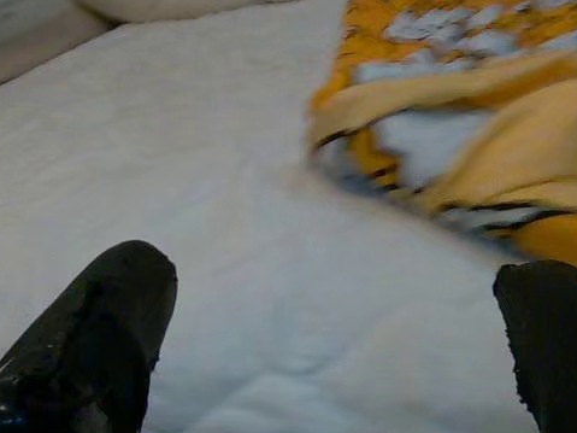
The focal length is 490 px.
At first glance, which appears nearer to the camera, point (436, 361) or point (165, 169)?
point (436, 361)

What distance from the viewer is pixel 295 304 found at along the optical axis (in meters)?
0.347

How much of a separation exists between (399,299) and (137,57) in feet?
2.841

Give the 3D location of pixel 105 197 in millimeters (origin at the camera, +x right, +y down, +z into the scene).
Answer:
(-193, -20, 517)

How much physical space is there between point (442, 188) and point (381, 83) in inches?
4.08

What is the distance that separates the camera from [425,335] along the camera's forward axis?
0.307 m

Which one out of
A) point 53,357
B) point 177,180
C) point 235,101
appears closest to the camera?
point 53,357

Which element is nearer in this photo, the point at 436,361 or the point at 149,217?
the point at 436,361

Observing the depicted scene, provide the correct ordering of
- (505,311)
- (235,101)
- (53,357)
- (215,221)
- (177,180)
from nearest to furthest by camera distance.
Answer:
(53,357), (505,311), (215,221), (177,180), (235,101)

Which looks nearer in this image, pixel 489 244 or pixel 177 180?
pixel 489 244

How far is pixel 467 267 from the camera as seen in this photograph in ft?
1.093

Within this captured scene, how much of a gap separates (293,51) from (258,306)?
23.54 inches

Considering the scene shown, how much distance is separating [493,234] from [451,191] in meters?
0.042

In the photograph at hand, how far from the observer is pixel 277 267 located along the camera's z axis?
0.376 m

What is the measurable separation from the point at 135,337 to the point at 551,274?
7.3cm

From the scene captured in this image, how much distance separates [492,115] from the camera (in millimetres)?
387

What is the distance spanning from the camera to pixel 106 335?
0.072 meters

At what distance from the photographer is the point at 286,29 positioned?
3.171 feet

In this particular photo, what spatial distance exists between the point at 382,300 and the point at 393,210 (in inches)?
3.59

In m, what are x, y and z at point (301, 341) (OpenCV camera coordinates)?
(0.009, 0.086, 0.328)

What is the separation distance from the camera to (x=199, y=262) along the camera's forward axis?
0.400 metres

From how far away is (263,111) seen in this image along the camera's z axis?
0.637 metres

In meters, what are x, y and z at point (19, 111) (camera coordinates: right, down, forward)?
(-0.456, -0.177, 0.835)
